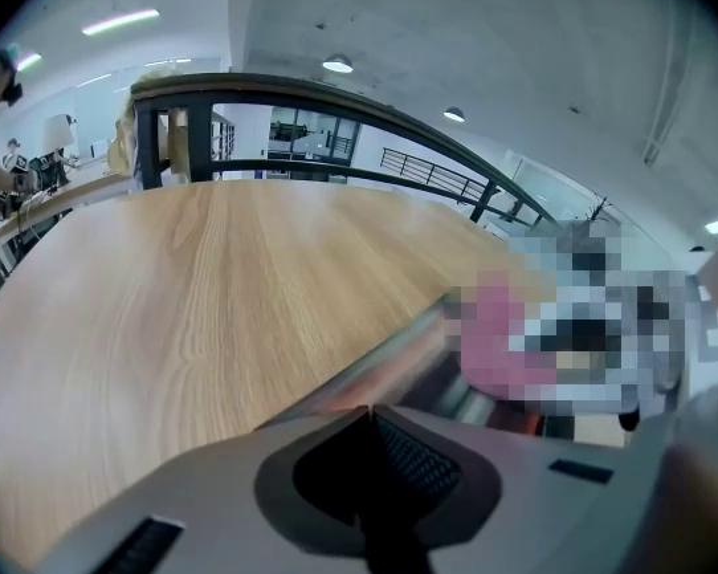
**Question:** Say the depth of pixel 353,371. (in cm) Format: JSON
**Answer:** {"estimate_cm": 12.2}

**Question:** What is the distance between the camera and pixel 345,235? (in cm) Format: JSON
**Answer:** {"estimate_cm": 27.9}

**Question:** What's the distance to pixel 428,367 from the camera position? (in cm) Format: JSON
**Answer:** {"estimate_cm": 13.5}

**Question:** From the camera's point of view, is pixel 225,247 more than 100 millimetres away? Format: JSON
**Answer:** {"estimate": true}

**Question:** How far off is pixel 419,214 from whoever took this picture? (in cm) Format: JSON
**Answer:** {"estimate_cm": 49.2}

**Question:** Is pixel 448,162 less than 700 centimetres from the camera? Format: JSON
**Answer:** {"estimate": true}

